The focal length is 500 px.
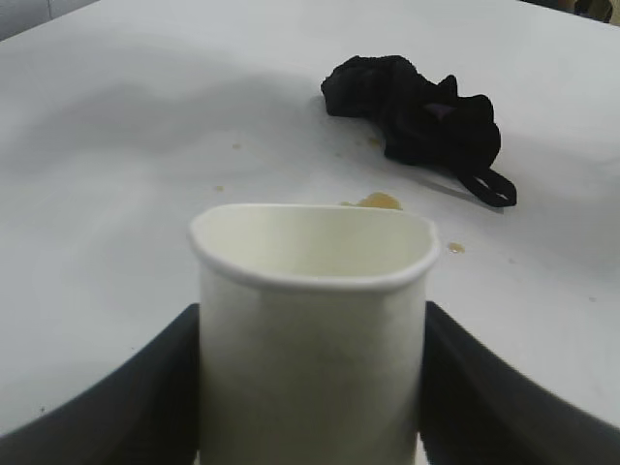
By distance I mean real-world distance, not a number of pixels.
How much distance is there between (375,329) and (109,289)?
5.64 inches

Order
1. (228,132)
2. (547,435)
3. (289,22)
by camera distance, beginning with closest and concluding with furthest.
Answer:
(547,435), (228,132), (289,22)

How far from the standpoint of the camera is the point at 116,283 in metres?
0.20

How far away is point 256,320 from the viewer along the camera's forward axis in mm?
84

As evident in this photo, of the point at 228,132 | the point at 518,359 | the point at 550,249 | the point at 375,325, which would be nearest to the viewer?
the point at 375,325

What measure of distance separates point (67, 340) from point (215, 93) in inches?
7.84

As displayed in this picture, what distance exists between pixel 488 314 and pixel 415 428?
0.432ft

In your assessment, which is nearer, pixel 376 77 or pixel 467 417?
pixel 467 417

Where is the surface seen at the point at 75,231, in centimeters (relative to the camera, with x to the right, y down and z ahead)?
(-10.6, 0.7, 21.5)

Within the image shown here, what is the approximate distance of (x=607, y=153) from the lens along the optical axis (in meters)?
0.35

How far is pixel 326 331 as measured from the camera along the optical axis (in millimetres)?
83

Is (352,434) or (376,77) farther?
(376,77)

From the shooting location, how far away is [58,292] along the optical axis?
19.0 cm

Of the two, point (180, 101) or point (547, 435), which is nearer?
point (547, 435)

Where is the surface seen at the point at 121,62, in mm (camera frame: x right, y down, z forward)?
(-132, -106, 336)

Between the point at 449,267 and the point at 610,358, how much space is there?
7.9 cm

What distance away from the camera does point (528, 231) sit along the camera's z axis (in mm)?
269

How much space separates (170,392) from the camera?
83 millimetres

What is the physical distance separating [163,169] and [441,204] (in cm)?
15.6

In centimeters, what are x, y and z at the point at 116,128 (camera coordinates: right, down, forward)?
(-11.3, -5.0, 27.8)

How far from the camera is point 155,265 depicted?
208mm

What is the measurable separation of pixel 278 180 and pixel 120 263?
9.7 centimetres

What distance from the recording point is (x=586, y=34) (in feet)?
1.80
